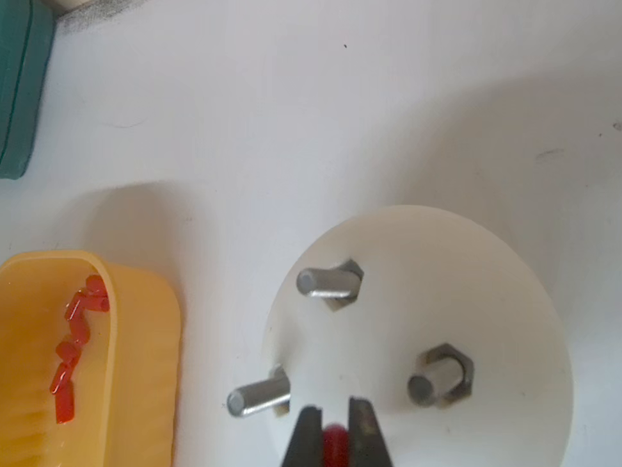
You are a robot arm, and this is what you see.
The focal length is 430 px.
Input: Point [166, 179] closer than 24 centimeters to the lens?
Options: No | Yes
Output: No
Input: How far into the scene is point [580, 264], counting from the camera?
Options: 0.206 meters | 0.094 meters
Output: 0.206 meters
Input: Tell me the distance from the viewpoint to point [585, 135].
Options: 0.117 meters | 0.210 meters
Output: 0.210 meters
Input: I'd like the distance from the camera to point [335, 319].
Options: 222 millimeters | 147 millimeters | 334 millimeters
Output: 147 millimeters
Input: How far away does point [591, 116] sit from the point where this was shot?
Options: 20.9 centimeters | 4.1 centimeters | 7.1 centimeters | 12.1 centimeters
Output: 20.9 centimeters
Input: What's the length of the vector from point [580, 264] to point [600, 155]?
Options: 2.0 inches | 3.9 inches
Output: 2.0 inches
